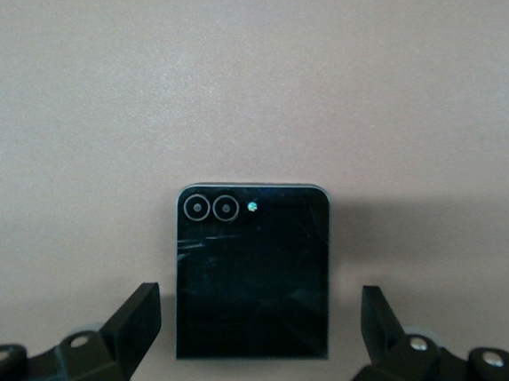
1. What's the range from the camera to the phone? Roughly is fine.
16 cm
